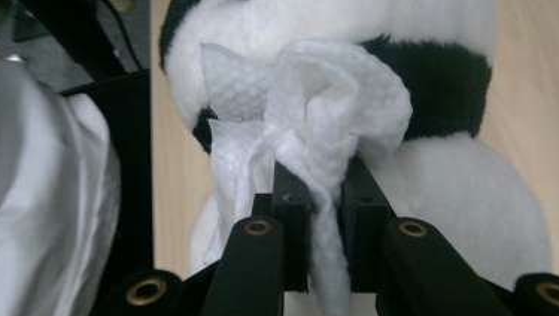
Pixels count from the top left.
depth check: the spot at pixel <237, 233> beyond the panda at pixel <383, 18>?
No.

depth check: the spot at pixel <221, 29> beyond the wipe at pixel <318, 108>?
Yes.

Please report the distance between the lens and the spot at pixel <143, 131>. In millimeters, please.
342mm.

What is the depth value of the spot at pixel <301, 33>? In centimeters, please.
11.0cm.

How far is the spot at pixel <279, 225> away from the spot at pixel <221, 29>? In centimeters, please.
8.1cm.

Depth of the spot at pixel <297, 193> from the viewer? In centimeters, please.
8.1cm.

